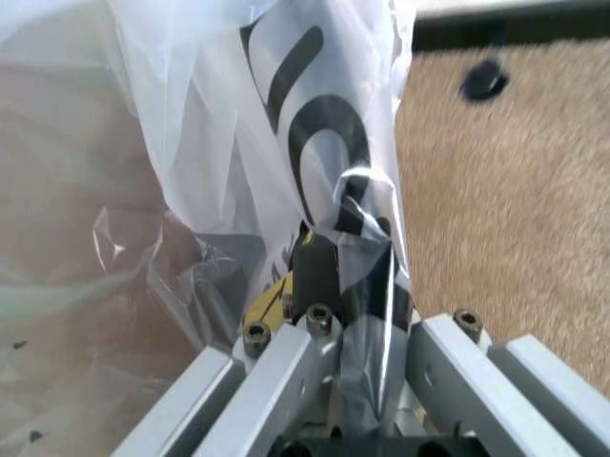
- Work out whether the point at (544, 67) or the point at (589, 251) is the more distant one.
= point at (544, 67)
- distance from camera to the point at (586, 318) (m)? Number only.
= 0.319
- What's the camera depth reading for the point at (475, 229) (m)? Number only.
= 0.376
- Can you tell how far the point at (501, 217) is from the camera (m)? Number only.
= 0.370
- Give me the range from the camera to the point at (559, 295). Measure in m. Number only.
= 0.332
